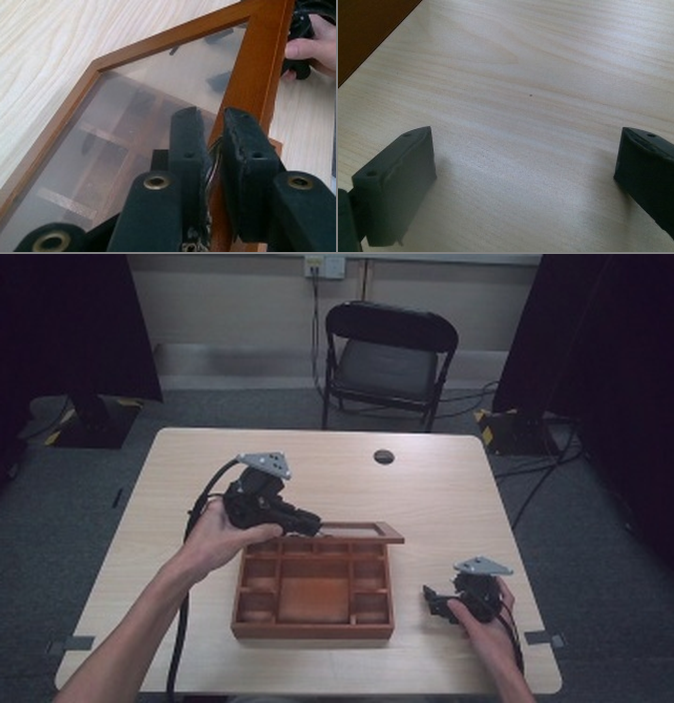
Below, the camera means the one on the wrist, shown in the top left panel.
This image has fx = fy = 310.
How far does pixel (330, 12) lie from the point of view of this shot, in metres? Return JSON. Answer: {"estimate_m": 0.338}
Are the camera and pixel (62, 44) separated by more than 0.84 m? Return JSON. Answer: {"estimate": false}
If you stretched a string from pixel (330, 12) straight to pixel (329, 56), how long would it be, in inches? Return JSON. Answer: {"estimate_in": 2.0}
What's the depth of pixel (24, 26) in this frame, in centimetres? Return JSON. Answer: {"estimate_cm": 38.4}
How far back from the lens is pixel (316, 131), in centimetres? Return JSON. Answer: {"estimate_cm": 39.1}
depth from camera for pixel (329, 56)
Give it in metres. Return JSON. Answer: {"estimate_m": 0.336}
